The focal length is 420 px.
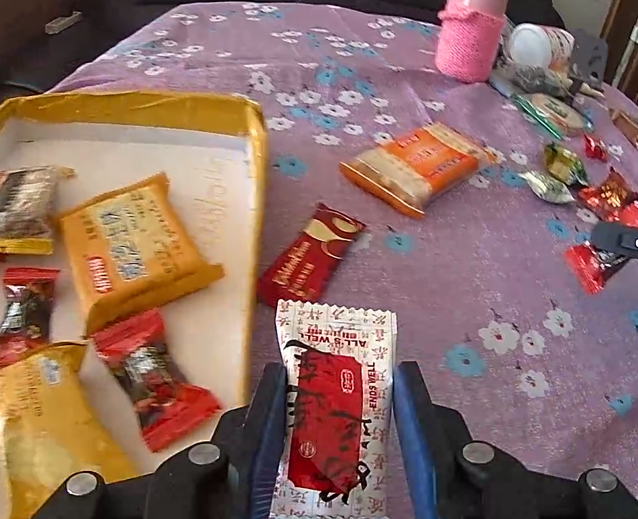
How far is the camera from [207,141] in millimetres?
310

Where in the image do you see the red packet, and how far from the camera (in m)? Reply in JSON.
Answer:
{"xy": [588, 270], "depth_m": 0.237}

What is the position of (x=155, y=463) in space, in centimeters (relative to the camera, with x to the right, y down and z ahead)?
(-7.1, 8.6, 15.3)

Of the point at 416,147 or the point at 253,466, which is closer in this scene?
the point at 253,466

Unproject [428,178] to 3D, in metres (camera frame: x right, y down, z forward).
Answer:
(0.079, -0.059, 0.292)

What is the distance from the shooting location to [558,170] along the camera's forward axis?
35.5 cm

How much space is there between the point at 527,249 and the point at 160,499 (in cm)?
29.2

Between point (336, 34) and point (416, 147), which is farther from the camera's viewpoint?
point (336, 34)

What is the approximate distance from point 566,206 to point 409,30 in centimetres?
43.6

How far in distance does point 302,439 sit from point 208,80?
365mm

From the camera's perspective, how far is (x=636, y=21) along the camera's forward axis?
1134mm

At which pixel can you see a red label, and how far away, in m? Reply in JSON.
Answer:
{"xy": [326, 421], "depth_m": 0.106}

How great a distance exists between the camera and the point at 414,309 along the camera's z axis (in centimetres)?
23.4

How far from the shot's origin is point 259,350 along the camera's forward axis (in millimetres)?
204

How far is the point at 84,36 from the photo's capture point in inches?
46.01

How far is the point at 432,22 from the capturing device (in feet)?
4.348

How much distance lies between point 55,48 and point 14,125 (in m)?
1.186

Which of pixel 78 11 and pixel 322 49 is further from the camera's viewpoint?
pixel 78 11

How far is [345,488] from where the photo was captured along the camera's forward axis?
0.328ft
